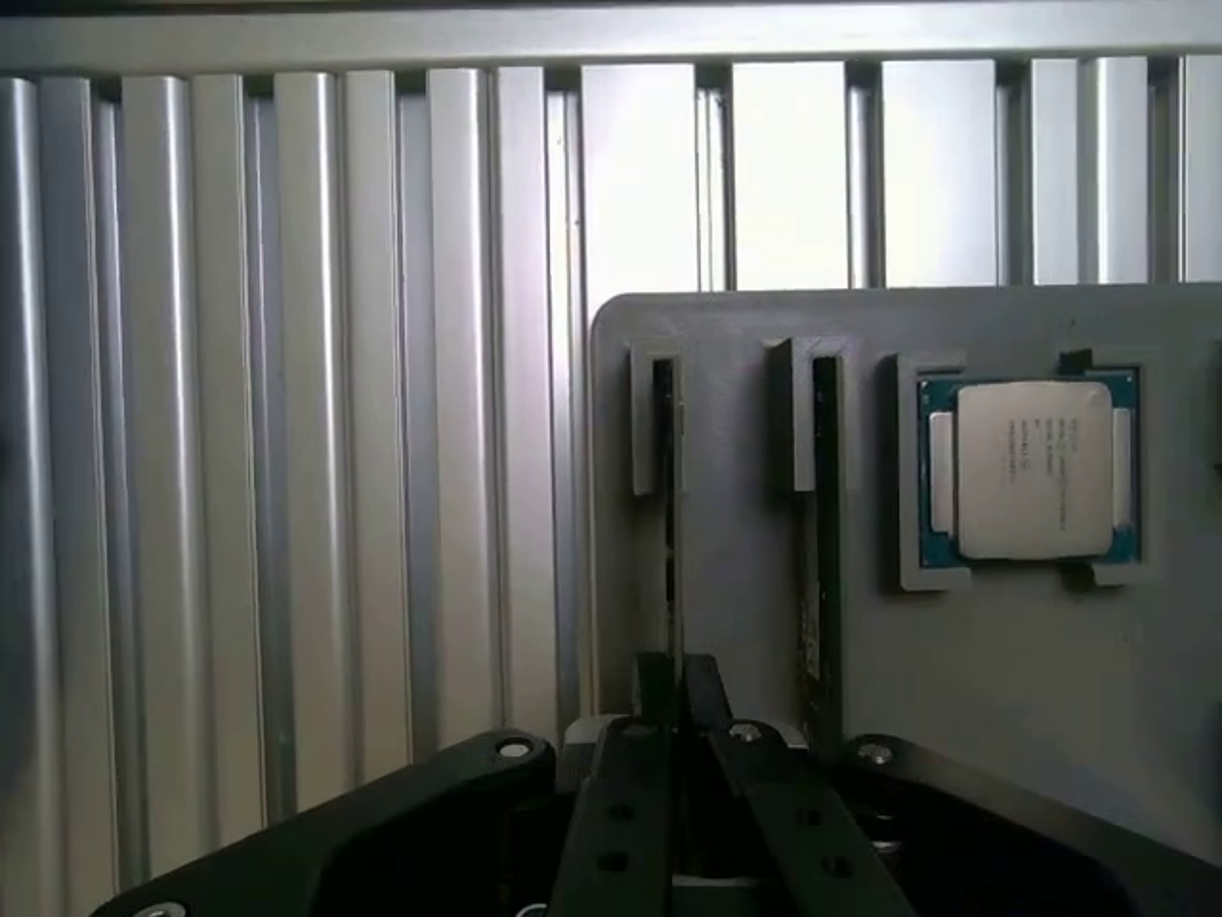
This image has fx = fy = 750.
1. Robot gripper fingers open to 1.8 cm: is the processor chip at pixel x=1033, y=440 narrow enough to fit between them? Format: JSON
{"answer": false}
2. With respect to the processor chip, does the grey plastic holder block at pixel x=1066, y=688 appear down or up in the frame? Format: JSON
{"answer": "down"}
